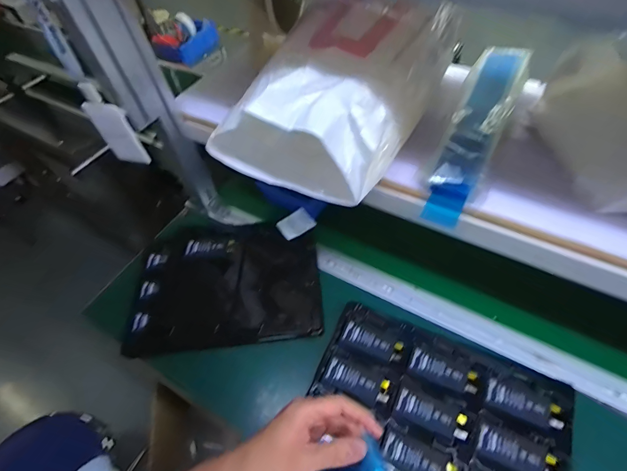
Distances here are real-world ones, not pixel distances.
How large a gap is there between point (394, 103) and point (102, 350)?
1880mm

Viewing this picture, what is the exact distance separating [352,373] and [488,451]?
0.638 ft

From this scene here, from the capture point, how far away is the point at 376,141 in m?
0.39

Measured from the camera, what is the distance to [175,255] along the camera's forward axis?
670 millimetres

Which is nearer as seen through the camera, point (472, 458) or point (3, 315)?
point (472, 458)

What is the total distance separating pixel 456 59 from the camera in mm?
586

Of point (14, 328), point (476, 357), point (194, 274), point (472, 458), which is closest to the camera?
point (472, 458)

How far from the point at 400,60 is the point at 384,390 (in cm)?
43.7

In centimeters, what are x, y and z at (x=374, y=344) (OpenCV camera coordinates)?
(9.4, 16.9, 55.0)

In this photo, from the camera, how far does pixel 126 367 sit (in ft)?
3.50

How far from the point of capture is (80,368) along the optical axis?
1.71 metres

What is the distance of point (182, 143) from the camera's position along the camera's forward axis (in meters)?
0.62

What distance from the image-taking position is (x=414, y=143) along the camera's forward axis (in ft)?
1.54

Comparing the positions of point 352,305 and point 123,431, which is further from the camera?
point 123,431

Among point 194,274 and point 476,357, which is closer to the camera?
point 476,357

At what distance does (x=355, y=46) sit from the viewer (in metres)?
0.40

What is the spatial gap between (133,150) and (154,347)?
0.32 meters

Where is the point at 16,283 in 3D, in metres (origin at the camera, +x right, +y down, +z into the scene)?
(-1.221, 0.196, 1.453)

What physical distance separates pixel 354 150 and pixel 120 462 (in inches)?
44.94

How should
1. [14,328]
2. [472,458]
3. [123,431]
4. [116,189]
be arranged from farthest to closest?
[14,328] → [116,189] → [123,431] → [472,458]

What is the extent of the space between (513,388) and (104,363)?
1849 mm

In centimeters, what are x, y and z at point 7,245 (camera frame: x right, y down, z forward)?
(-122.3, 3.9, 141.2)

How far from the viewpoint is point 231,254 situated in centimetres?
66.8
